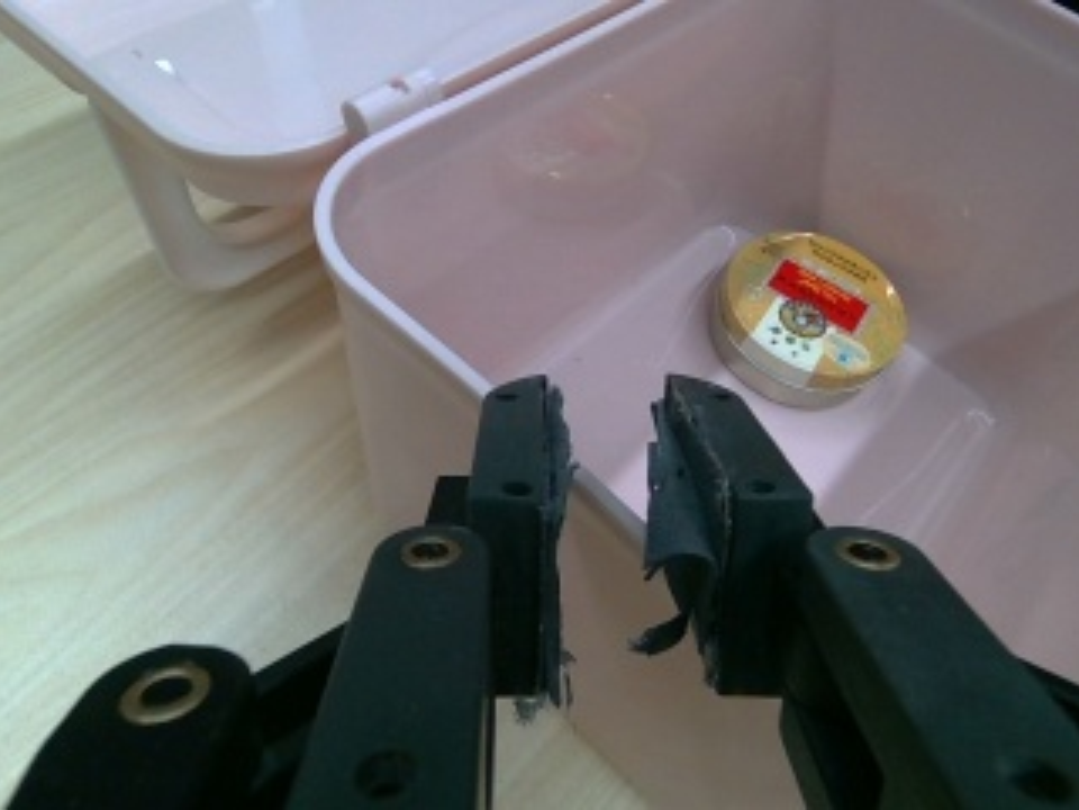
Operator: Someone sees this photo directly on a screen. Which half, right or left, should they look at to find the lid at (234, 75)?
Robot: Left.
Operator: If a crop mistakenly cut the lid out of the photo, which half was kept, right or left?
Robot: Right.
